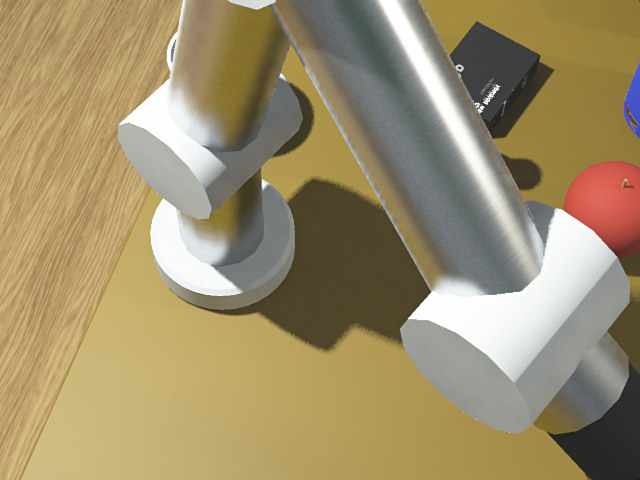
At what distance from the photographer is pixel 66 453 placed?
102.5 cm

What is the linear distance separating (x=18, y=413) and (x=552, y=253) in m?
1.219

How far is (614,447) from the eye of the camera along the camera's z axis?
0.770 m

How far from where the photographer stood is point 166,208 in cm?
109.4

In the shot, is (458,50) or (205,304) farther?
(458,50)

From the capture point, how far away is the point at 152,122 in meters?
0.896

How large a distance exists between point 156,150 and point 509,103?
401mm

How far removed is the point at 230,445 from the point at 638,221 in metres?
0.383

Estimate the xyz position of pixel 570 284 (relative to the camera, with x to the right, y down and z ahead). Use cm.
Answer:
(14.1, 2.5, 71.8)

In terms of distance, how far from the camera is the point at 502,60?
1.180 metres

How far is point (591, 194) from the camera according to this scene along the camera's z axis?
106.4 centimetres

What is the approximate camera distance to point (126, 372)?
41.70 inches

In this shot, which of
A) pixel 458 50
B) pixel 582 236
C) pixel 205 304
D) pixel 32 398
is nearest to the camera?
pixel 582 236

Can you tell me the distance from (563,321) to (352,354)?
0.377 meters

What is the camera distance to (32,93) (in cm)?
204.0

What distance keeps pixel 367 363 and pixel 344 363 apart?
19 millimetres

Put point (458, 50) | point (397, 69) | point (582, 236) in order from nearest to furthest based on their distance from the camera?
point (397, 69) < point (582, 236) < point (458, 50)

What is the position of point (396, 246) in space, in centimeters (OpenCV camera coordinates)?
(6.7, 0.6, 111.9)

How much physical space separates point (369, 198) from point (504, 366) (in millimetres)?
463

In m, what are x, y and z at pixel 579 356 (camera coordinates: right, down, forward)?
(0.149, 0.067, 0.732)

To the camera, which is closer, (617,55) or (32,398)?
(617,55)

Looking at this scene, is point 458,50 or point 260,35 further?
point 458,50

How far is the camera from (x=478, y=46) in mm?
1187
